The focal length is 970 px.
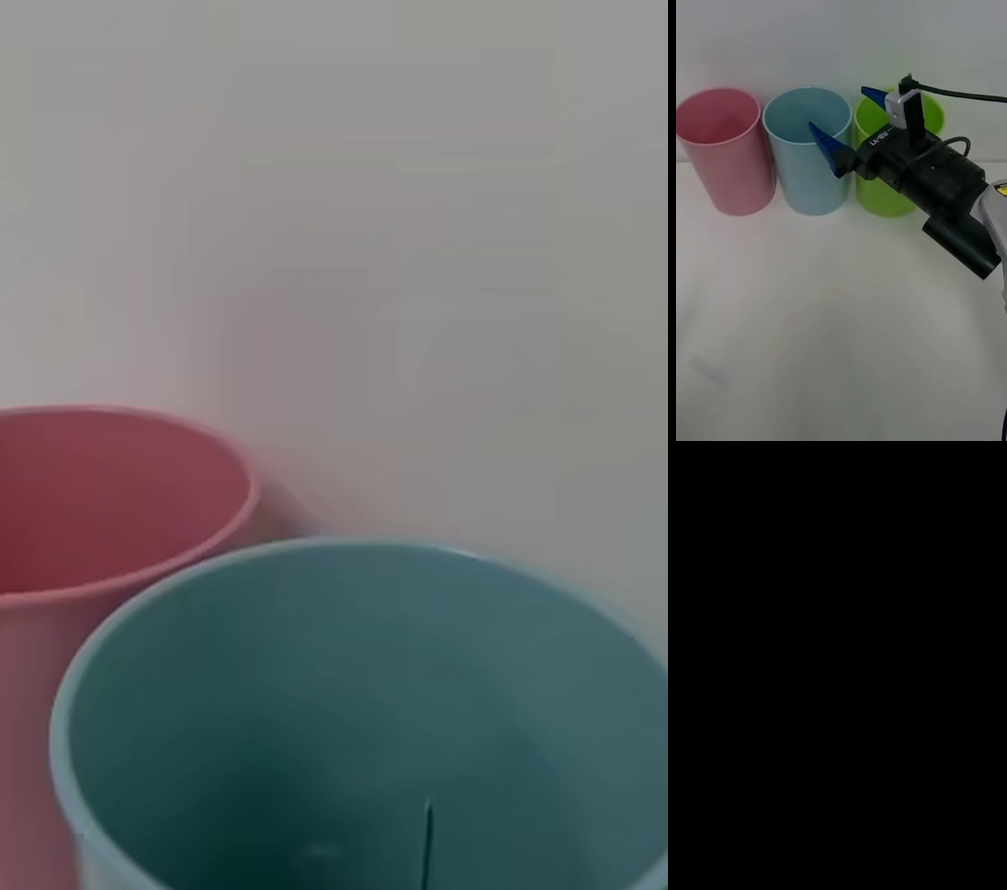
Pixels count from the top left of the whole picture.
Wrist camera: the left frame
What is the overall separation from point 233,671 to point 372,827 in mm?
84

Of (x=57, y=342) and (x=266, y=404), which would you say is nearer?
(x=266, y=404)

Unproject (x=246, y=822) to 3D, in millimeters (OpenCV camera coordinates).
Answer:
(-30, 131, 348)

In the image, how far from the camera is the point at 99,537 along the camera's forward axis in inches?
17.87

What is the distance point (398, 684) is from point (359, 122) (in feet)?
0.645

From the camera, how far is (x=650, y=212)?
26.9cm

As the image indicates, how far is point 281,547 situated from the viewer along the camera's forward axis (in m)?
0.328

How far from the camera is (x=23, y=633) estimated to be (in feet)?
0.967

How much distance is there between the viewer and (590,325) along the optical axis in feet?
0.958

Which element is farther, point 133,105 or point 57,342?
point 57,342

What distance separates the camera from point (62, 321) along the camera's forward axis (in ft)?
1.659

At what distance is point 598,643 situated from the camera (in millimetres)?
299

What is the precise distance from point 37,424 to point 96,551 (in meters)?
0.066

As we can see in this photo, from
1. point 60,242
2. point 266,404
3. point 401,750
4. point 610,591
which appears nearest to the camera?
point 610,591

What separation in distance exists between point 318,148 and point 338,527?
5.92 inches

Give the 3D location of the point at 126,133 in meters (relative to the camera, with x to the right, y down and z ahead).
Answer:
(-0.094, -0.141, 0.429)

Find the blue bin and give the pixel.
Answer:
[381, 804]

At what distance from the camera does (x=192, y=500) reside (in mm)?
428
